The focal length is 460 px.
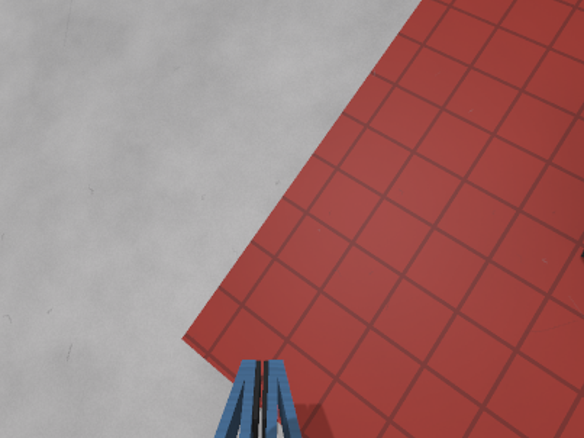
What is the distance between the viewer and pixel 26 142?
221 mm

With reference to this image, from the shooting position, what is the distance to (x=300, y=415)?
169 mm

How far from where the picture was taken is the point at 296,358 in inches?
6.82

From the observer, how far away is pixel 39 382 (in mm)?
193

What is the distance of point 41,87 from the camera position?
0.227 m

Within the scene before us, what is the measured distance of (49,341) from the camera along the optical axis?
19.6 cm

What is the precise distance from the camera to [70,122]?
0.219 m

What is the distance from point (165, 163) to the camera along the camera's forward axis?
0.671ft

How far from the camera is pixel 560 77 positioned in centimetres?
17.8
